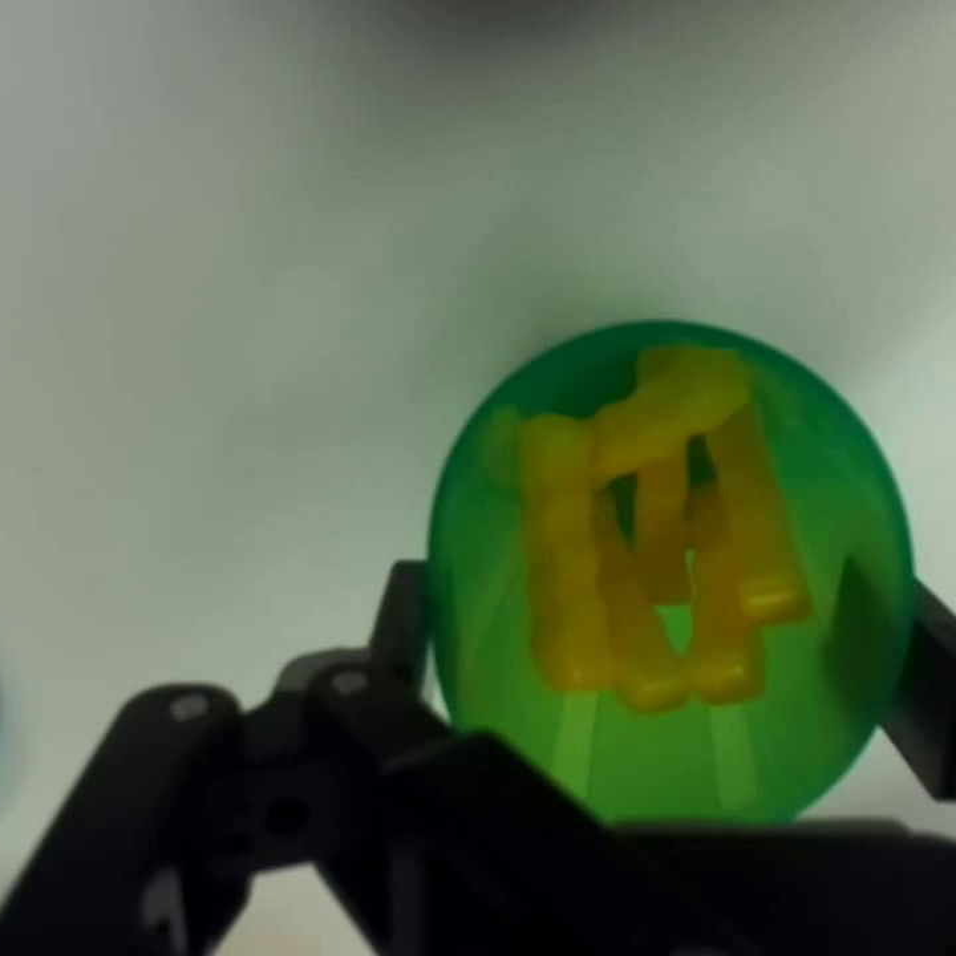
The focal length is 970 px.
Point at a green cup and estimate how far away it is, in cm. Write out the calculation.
Pixel: (732, 761)
Opposite edges: (429, 571), (912, 571)
Apparent size = 912 - 429 = 483 px
Real size: about 7.4 cm
Depth = focal length * real size / apparent size = 970 * 7.4 / 483 = 14.9 cm
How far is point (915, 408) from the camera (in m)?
0.20
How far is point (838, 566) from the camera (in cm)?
15.7
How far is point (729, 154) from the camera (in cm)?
18.8
